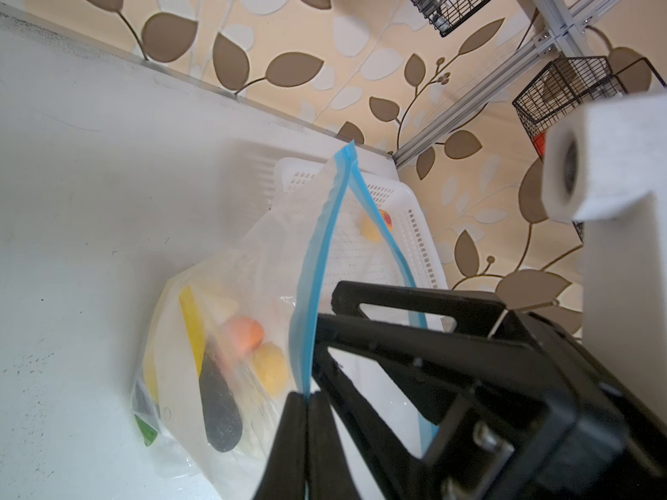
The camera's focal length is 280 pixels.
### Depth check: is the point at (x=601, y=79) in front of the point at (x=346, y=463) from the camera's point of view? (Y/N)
N.

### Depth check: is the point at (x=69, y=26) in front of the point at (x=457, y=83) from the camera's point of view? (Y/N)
Y.

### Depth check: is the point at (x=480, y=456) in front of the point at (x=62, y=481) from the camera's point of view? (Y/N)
Y.

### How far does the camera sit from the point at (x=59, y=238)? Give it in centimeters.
It's roughly 29.1 cm from the lens.

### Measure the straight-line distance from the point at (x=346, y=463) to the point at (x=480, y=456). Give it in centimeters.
~4.2 cm

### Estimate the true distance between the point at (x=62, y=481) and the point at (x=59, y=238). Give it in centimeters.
Roughly 22.9 cm.

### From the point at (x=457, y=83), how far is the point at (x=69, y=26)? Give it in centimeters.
approx 76.0 cm

